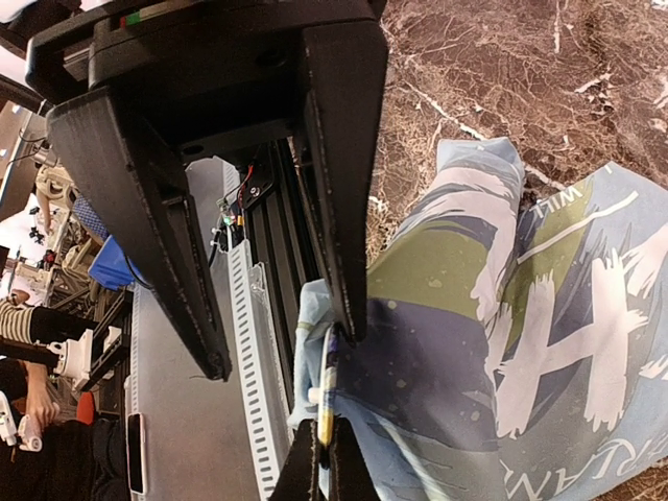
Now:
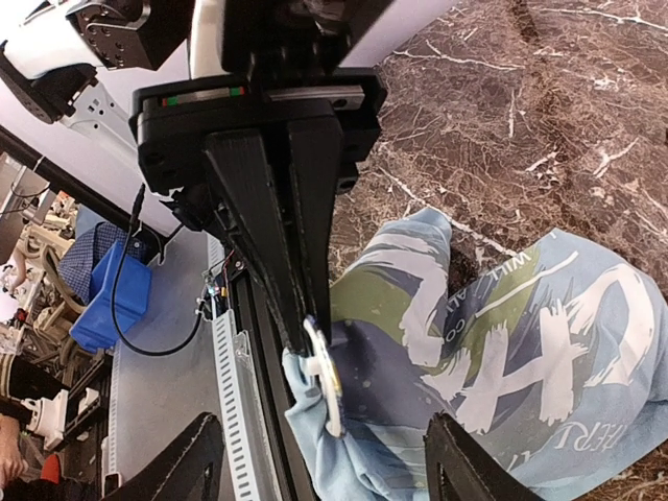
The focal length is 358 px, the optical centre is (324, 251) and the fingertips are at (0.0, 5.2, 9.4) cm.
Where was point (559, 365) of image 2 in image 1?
[613, 338]
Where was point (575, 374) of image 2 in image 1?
[631, 353]
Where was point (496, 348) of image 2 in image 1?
[540, 306]
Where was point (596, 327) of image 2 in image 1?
[659, 288]
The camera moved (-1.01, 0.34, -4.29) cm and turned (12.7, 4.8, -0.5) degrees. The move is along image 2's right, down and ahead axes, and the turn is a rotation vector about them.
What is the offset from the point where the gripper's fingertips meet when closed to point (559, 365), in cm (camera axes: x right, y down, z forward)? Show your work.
Same point in image 1: (613, 338)
Lens distortion: too large to triangulate
Depth ≈ 18.3 cm
Right of the camera ≈ 14.8 cm
Down from the camera ≈ 7.2 cm
From the fingertips = (right, down, depth) − fingertips = (14.8, 7.2, 18.3) − (0.0, 5.2, 9.4) = (14.8, 2.0, 8.9) cm
Is that point where the fingertips would close? no
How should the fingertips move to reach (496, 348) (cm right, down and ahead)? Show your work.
Same point in image 1: (540, 306)
Lens distortion: too large to triangulate
Depth ≈ 23.2 cm
Right of the camera ≈ 12.4 cm
Down from the camera ≈ 7.0 cm
From the fingertips = (right, down, depth) − fingertips = (12.4, 7.0, 23.2) − (0.0, 5.2, 9.4) = (12.4, 1.8, 13.8) cm
Is that point where the fingertips would close? no
